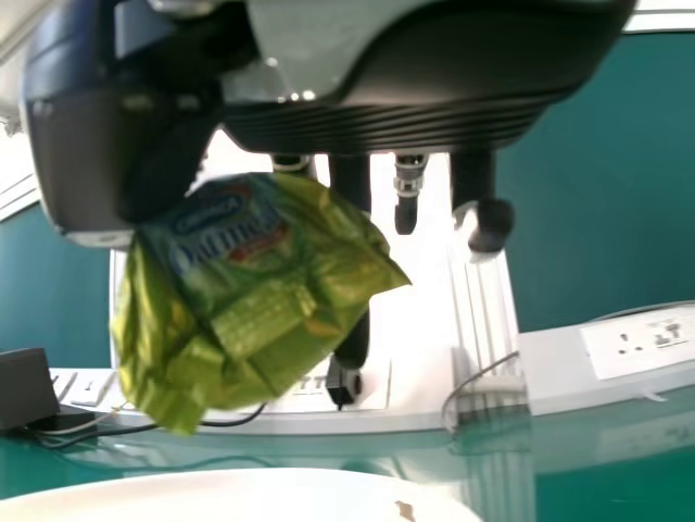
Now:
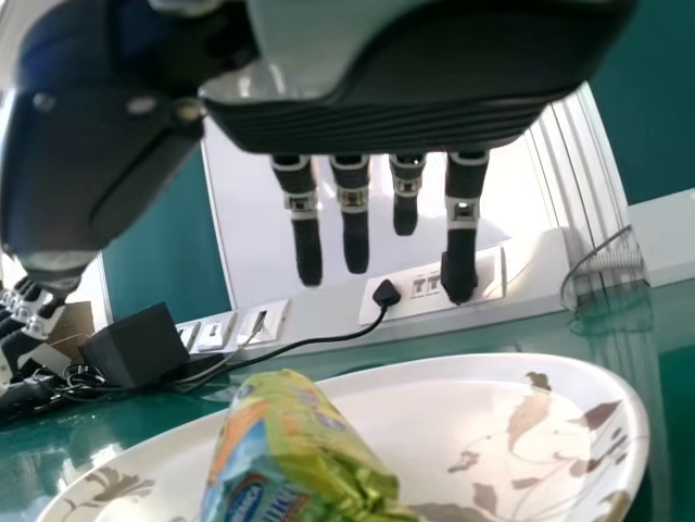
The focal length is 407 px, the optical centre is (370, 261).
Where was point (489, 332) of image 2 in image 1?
[366, 441]
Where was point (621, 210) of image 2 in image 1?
[511, 336]
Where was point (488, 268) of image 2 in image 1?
[374, 376]
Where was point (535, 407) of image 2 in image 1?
out of view
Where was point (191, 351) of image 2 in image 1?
[63, 402]
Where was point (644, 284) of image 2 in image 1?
[525, 409]
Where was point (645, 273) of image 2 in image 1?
[527, 399]
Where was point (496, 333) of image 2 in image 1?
[374, 444]
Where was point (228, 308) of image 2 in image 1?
[108, 365]
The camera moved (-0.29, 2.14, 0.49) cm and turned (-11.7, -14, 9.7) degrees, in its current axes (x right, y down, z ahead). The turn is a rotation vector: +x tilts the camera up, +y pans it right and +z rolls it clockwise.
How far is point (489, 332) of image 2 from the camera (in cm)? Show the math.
Same point in image 1: (366, 441)
Lens distortion: too large to triangulate
Estimated depth ≈ 45.7 cm
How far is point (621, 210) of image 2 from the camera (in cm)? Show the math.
Same point in image 1: (511, 336)
Lens distortion: too large to triangulate
Estimated depth ≈ 49.4 cm
